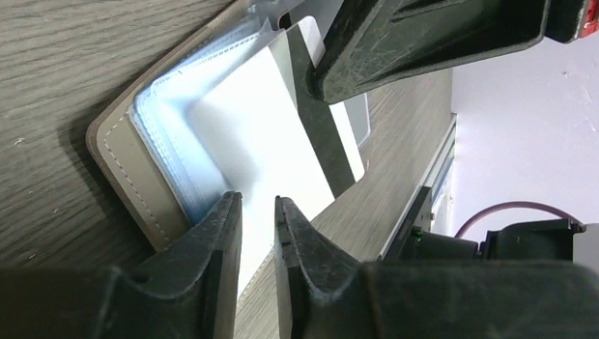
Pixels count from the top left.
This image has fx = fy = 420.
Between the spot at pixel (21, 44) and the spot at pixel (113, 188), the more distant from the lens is the spot at pixel (113, 188).
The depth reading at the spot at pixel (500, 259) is 0.369 m.
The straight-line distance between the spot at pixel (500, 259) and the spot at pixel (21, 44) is 0.380 m.
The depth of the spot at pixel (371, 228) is 0.336 m.
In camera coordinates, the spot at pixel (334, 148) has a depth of 0.179 m.
